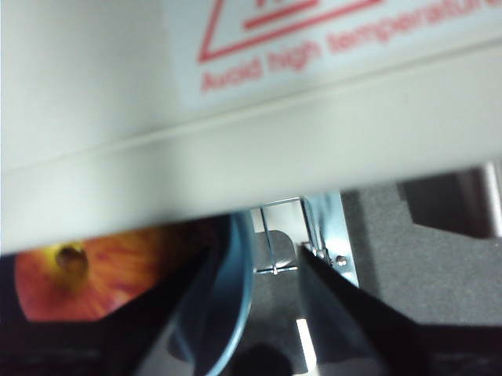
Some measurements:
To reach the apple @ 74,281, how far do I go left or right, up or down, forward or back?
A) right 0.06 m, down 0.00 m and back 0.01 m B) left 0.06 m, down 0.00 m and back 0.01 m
B

